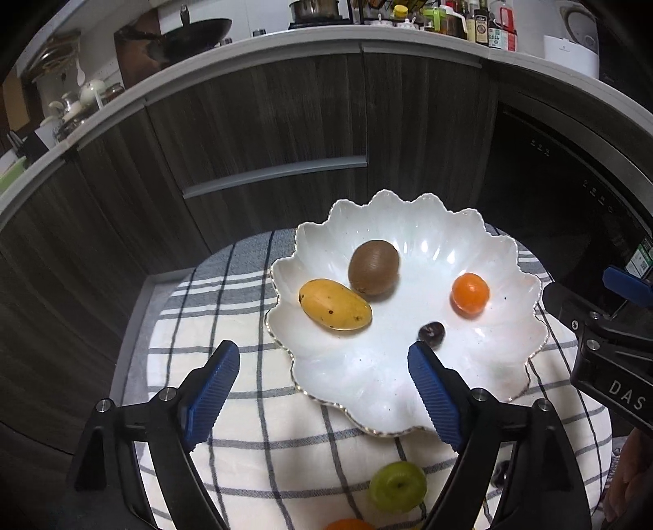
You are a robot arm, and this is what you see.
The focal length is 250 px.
If a sideways scanning beam hits the yellow mango after the orange tangerine at (470,292), is it travelling toward the right or left? Left.
If the yellow mango and the orange tangerine at (470,292) traded places, would the yellow mango then be on the left or right of the orange tangerine at (470,292) in the photo? Right.
